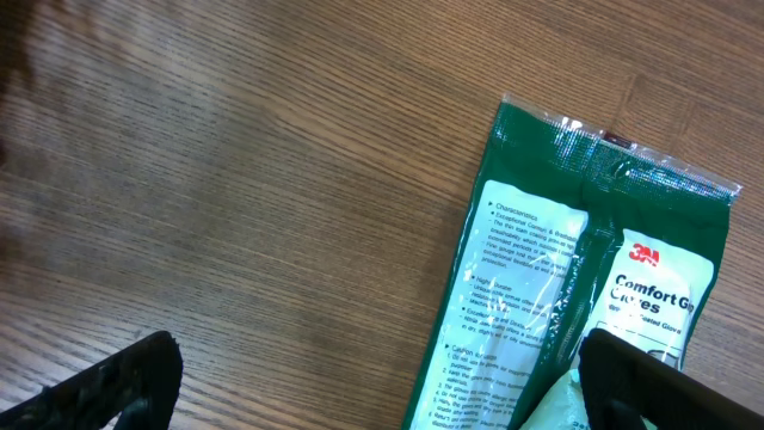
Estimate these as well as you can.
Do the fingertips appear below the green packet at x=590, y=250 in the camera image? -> Yes.
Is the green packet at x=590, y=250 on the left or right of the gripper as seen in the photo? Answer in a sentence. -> The side of the gripper that the green packet at x=590, y=250 is on is the right.
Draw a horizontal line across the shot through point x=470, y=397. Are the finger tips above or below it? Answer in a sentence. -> In the shot, the finger tips are above point x=470, y=397.
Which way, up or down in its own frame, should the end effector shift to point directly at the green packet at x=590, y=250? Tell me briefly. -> Go down.
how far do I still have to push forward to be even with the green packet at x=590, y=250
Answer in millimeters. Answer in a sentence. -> The axial distance from the jaws to the green packet at x=590, y=250 is 87 mm.
